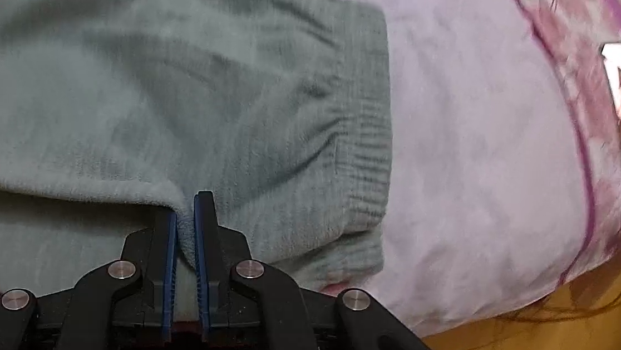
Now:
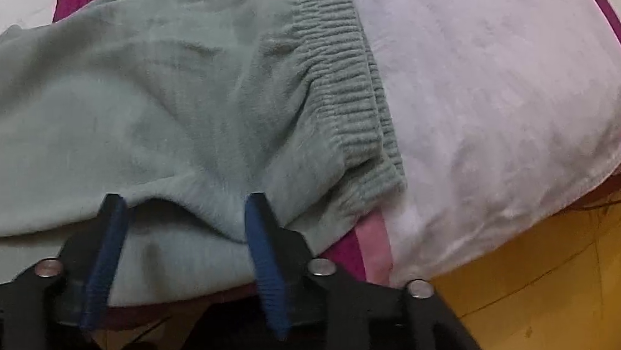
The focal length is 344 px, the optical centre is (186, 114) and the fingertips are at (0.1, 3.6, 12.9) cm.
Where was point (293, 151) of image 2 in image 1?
[296, 196]
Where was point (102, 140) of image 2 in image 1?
[78, 122]
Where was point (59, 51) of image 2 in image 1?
[58, 13]
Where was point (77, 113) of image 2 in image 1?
[57, 85]
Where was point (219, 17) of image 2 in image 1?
[243, 36]
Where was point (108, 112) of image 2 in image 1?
[93, 96]
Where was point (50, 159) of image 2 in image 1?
[13, 123]
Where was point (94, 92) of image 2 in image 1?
[84, 70]
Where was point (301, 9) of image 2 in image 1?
[343, 62]
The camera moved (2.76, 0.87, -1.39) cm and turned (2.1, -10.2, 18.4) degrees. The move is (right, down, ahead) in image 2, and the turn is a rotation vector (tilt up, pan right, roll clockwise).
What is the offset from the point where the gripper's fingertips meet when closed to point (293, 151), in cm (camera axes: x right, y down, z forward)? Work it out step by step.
In image 1: (296, 196)
Lens distortion: small
Corrected for the turn = (296, 196) rotated by (-2.1, 10.2, -18.4) degrees = (394, 164)
Shift in x = 394 - 293 = 101 px
Pixels from centre = 394 - 186 = 208 px
Depth = (focal length * move right - pixels from centre * move ahead) / shift = (344 * 2.76 - 208 * (-1.39)) / 101 = (949.44 - (-289.12)) / 101 = 1238.56 / 101 = 12.3 cm
Right of the camera: about 4.0 cm
Down from the camera: about 1.4 cm
From the fingertips = (right, down, depth) - fingertips = (4.0, 1.4, 12.3) - (0.1, 3.6, 12.9) = (3.9, -2.2, -0.6) cm
Would the fingertips close on that exact spot? no
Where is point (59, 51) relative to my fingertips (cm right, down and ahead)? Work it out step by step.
In image 1: (58, 13)
Lens distortion: significant, but it mostly cancels in the depth
Corrected for the turn = (58, 13) rotated by (-2.1, 10.2, -18.4) degrees = (102, 65)
Shift in x = 102 - 59 = 43 px
Pixels from centre = 102 - 186 = -84 px
Depth = (focal length * move right - pixels from centre * move ahead) / shift = (344 * 2.76 - (-84) * (-1.39)) / 43 = (949.44 - 116.76) / 43 = 832.68 / 43 = 19.4 cm
Right of the camera: about -7.6 cm
Down from the camera: about -3.7 cm
From the fingertips = (right, down, depth) - fingertips = (-7.6, -3.7, 19.4) - (0.1, 3.6, 12.9) = (-7.7, -7.3, 6.5) cm
Would the fingertips close on that exact spot? no
